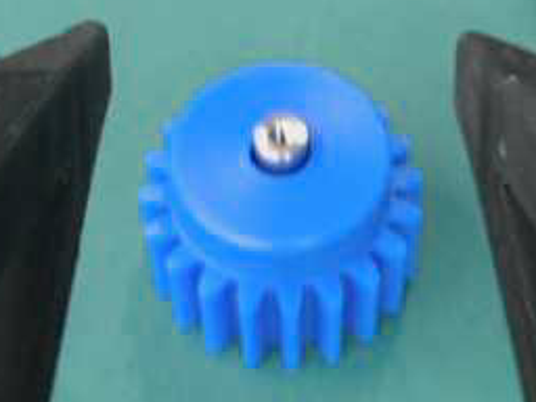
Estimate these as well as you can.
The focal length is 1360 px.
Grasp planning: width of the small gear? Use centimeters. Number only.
6.3
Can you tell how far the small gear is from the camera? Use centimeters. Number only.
29.0
